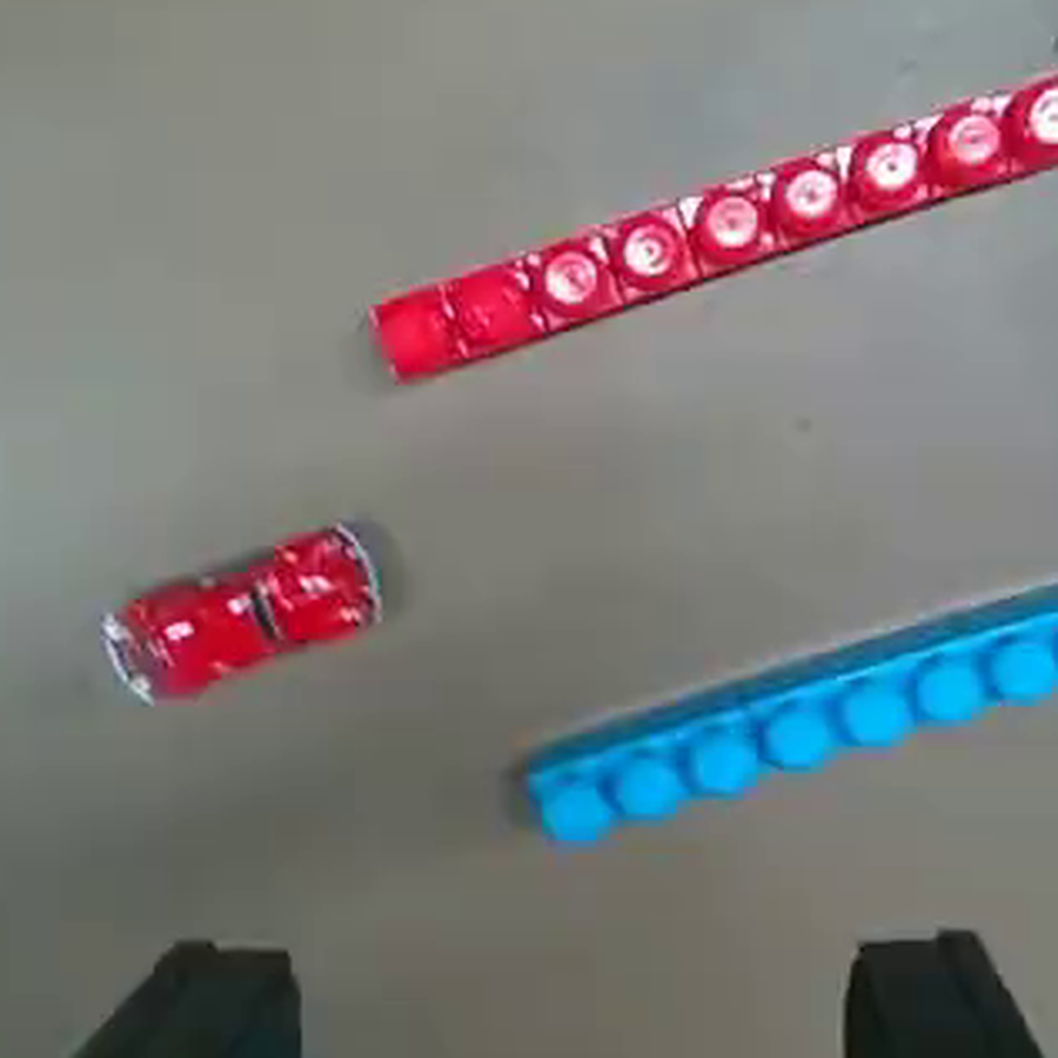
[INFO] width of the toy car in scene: 3.9cm
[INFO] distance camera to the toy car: 51.9cm
